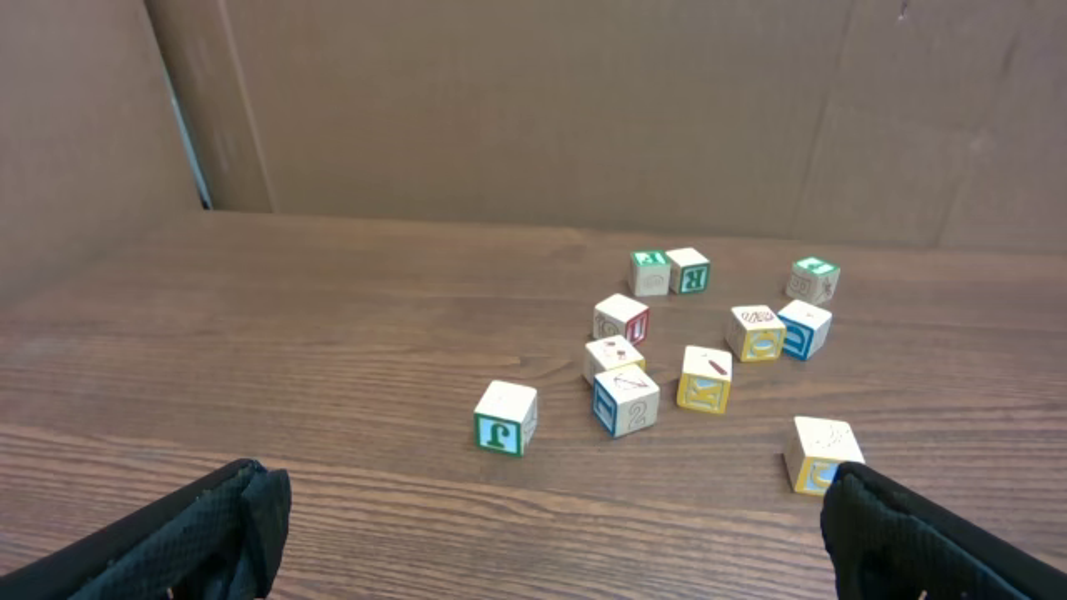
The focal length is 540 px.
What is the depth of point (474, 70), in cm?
58.5
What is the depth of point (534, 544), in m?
0.27
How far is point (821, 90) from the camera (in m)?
0.52
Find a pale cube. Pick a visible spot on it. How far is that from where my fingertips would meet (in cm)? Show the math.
Where the fingertips would meet: at (531, 493), depth: about 9.5 cm
Pale cube: at (505, 410), depth: about 31.1 cm
Forward = object depth - fingertip depth = 31.1 - 9.5 = 21.6 cm
Right of the fingertips: about -1.7 cm
Down from the fingertips: about 2.9 cm
Distance = sqrt(forward^2 + right^2 + down^2) = sqrt(21.6^2 + (-1.7)^2 + 2.9^2) = 21.9 cm
